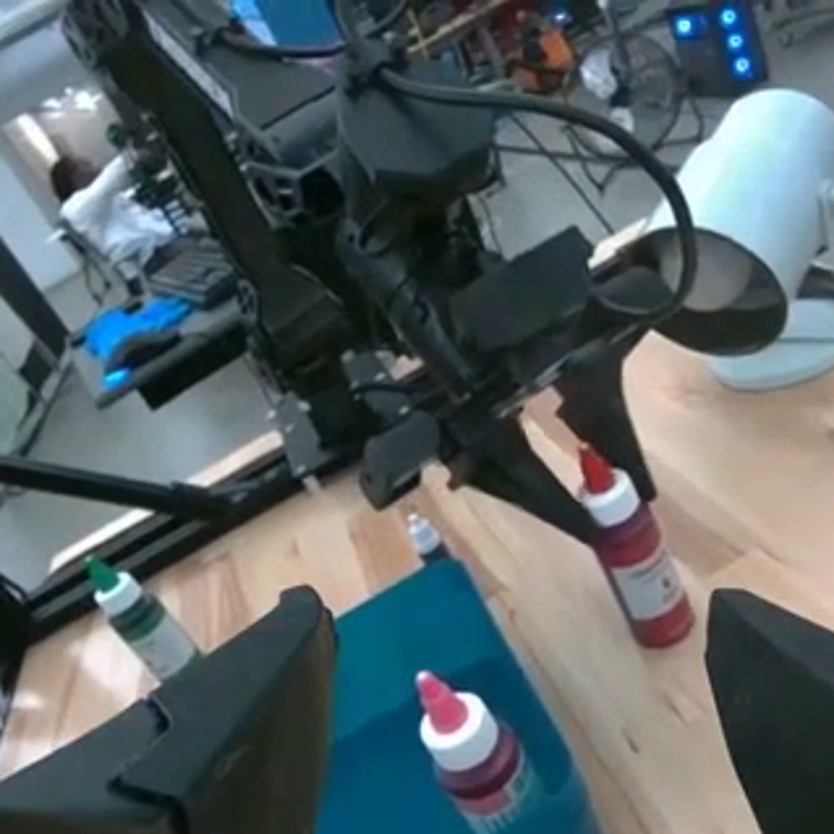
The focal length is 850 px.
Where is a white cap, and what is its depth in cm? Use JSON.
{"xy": [458, 746], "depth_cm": 31.7}
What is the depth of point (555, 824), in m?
0.320
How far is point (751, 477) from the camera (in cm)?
52.0
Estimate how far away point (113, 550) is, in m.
0.826
